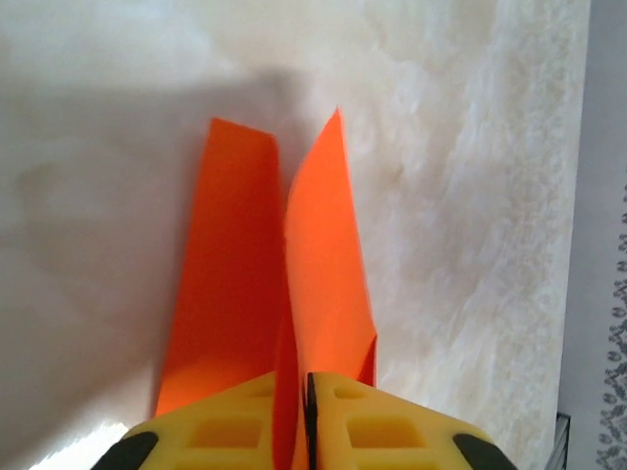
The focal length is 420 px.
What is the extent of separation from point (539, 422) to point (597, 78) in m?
0.406

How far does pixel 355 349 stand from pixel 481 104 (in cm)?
16.4

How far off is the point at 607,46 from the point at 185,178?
22.93 inches

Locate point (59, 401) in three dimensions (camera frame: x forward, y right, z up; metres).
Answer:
(0.085, -0.054, -0.035)

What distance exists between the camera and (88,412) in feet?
0.296

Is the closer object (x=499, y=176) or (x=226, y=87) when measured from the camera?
(x=226, y=87)

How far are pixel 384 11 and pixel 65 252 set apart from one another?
14.2 centimetres

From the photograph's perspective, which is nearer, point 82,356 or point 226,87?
point 82,356

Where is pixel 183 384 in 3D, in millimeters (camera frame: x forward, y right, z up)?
(107, -34, -39)

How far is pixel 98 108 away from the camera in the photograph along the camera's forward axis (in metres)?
0.086

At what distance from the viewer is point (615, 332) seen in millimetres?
527

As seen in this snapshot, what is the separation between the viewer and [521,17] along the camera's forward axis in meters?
0.277

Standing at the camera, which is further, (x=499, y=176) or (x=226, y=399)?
(x=499, y=176)

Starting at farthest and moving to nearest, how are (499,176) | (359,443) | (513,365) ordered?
(513,365)
(499,176)
(359,443)

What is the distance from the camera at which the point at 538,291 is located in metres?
0.380

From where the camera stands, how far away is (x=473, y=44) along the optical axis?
0.737ft

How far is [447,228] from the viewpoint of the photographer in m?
0.222

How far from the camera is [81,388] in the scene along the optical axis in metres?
0.088

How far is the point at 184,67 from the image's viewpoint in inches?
3.95

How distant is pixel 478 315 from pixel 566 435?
1.511 ft

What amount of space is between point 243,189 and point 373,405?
0.067m

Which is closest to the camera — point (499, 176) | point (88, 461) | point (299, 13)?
point (88, 461)

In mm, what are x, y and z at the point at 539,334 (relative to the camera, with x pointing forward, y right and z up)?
(400, 217, -96)
